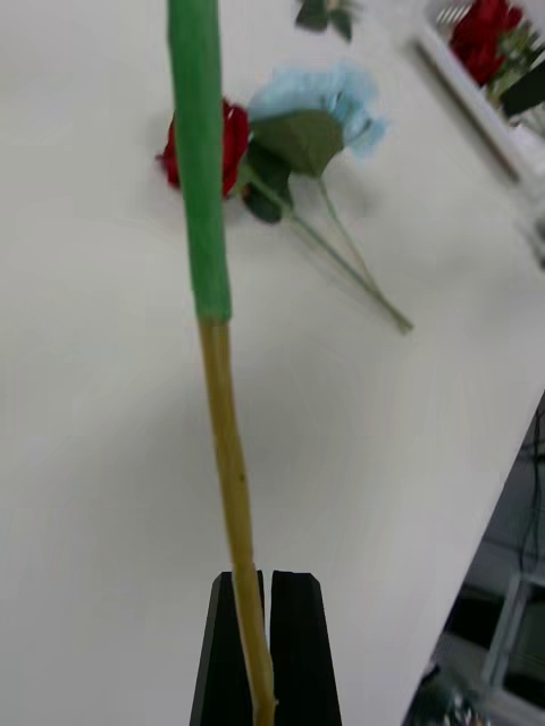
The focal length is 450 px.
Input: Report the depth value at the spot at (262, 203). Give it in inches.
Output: About 17.5 in from the camera.
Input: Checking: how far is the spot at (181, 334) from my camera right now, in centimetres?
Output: It's 36.5 cm away.
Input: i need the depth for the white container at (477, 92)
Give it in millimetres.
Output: Its depth is about 699 mm.
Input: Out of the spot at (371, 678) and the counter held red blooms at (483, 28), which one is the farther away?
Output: It's the counter held red blooms at (483, 28).
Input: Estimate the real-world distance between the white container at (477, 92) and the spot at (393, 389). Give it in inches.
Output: About 22.0 in, straight-line.
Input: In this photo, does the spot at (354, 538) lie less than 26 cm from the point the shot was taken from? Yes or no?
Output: No
